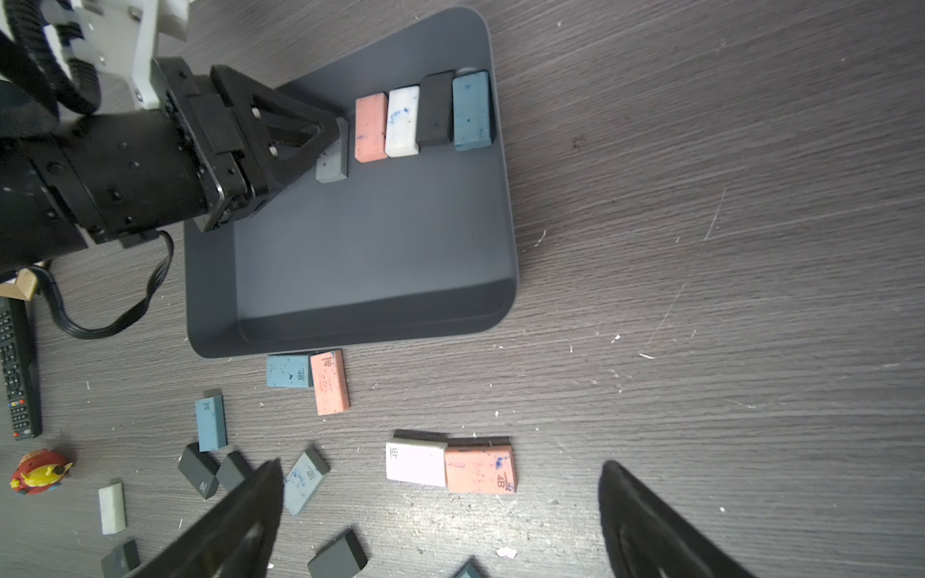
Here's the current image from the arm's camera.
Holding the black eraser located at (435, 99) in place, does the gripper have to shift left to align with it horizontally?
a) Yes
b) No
a
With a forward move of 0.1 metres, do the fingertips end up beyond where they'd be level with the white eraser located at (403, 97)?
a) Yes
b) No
b
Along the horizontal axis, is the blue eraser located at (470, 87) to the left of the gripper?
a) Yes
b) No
b
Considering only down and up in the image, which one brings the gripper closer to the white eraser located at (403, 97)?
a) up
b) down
a
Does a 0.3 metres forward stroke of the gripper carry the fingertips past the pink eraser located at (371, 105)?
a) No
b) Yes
b
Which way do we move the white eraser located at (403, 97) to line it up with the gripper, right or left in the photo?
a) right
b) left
a
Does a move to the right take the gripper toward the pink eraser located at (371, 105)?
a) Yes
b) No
b
